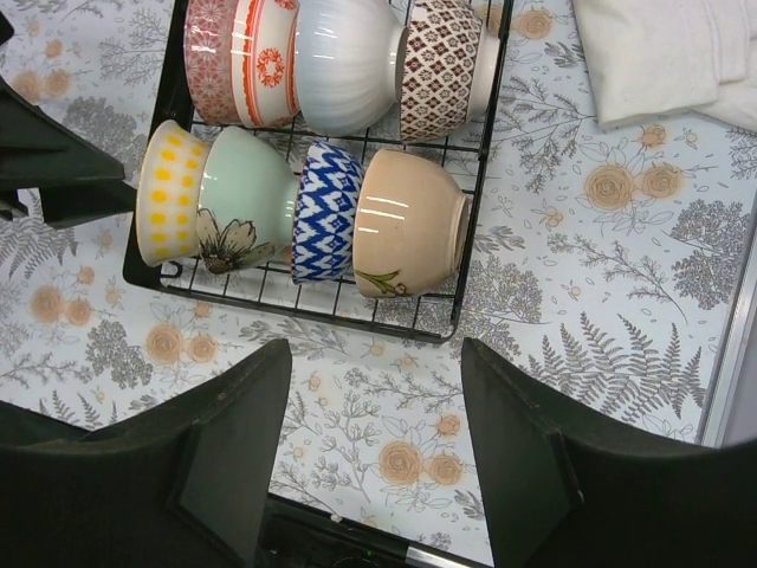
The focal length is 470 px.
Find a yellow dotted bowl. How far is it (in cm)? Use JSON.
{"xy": [178, 154], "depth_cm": 34.5}
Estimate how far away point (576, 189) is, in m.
0.40
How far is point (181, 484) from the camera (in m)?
0.07
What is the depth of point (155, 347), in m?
0.47
